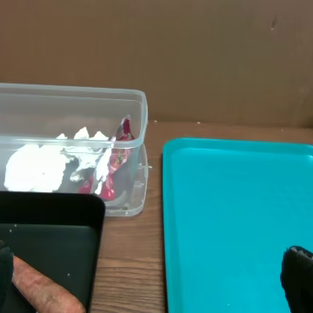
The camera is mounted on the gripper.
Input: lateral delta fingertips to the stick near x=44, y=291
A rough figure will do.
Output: left by 84 millimeters
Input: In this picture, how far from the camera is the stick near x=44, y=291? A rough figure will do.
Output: 227 millimeters
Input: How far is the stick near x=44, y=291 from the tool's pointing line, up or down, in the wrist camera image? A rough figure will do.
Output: down by 125 millimeters
